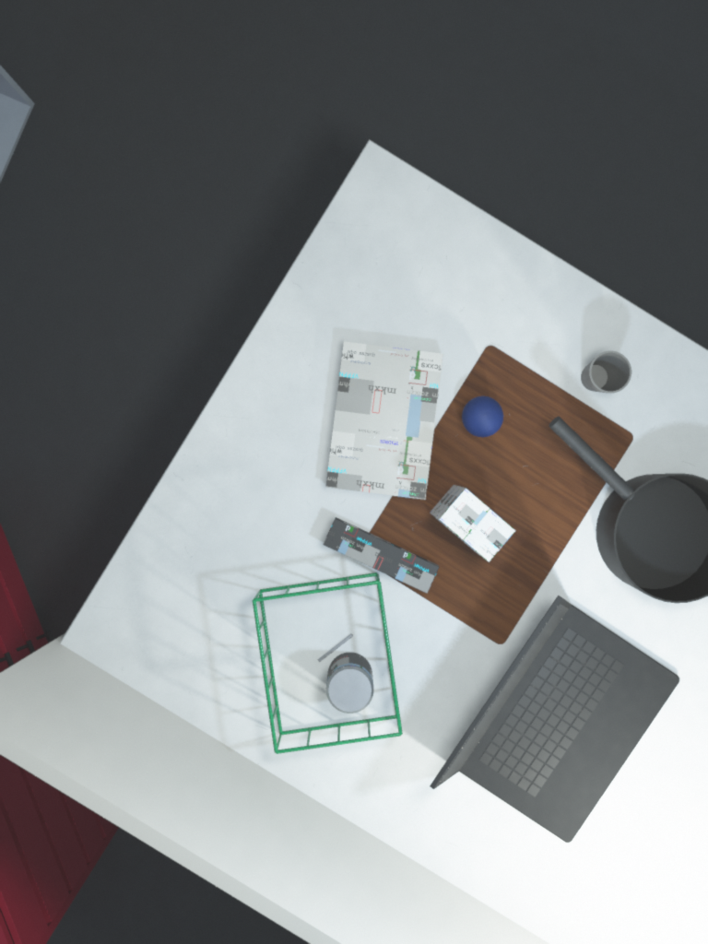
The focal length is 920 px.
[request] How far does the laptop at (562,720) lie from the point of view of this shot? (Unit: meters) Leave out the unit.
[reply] 1.51
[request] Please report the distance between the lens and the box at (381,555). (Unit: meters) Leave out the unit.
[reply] 1.48
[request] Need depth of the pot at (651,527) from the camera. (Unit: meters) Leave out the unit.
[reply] 1.52
